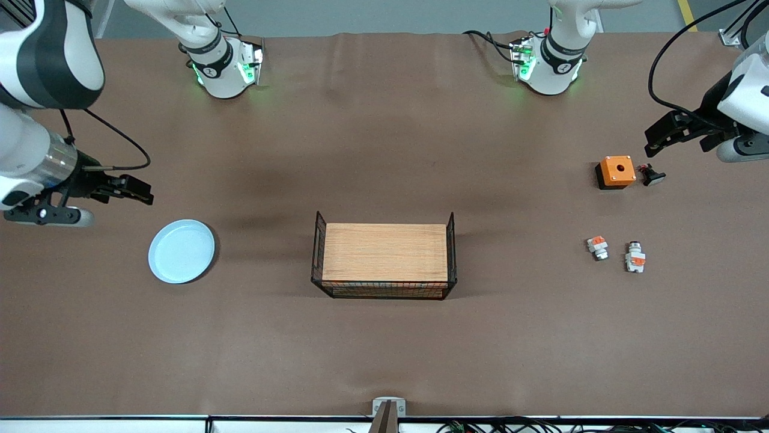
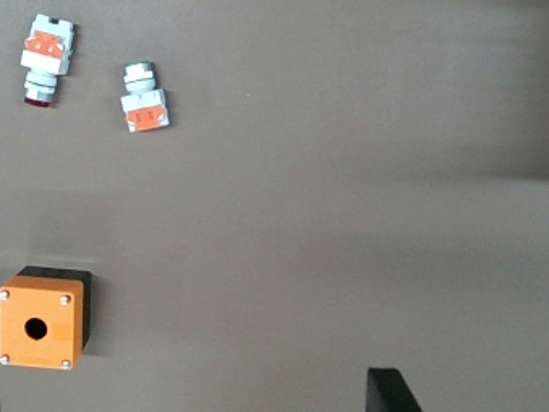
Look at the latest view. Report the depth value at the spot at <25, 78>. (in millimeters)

584 millimeters

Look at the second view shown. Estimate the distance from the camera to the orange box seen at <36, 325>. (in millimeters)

582 millimeters

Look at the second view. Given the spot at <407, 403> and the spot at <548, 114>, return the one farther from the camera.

the spot at <548, 114>

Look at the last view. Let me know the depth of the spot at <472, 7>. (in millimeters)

583 millimeters

